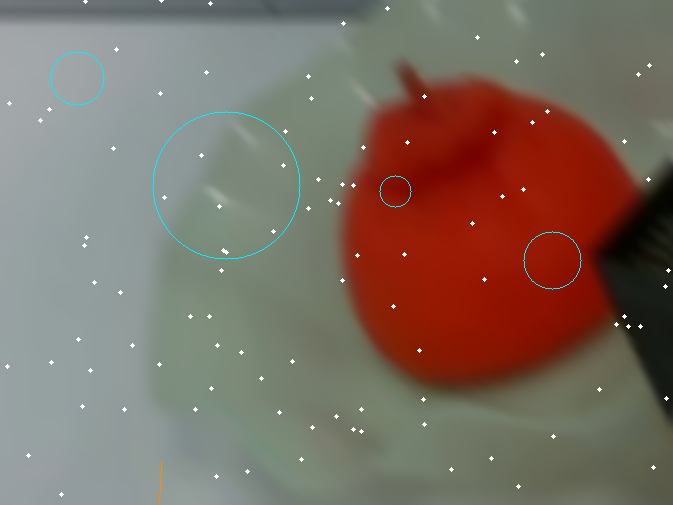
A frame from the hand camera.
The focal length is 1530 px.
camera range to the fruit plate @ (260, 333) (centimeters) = 45.0
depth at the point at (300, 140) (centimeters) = 49.0
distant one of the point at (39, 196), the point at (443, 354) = point at (39, 196)
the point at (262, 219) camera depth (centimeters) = 47.7
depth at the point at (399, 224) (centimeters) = 42.0
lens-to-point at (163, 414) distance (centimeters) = 49.5
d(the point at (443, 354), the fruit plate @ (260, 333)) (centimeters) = 5.9
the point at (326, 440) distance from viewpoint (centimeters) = 40.5
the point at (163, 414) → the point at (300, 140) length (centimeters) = 9.8
